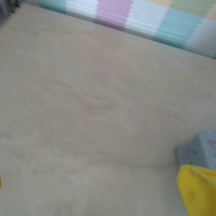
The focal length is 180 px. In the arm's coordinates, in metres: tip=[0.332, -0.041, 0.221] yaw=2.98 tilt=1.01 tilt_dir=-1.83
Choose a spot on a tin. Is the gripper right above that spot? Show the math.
Tin: pixel (209, 146)
Where the gripper would land: (67, 202)
Offset right in the image ≈ 0.197 m
Offset up in the image ≈ 0.066 m
Image right, in the arm's axes = (cos(yaw), sin(yaw)) = (cos(2.98), sin(2.98)) = (-0.987, 0.161)
Image up, in the arm's axes = (-sin(yaw), cos(yaw)) = (-0.161, -0.987)
Move = offset right × image right + offset up × image up = 0.197 × (-0.987, 0.161) + 0.066 × (-0.161, -0.987) = (-0.205, -0.033) m
Target = tip + move = (0.332, -0.041) + (-0.205, -0.033) = (0.127, -0.074) m
Length of the move = √((-0.205)² + (-0.033)²) = 0.208 m
Lined up (within 0.02 m)? 0.208 ≥ 0.02, so no
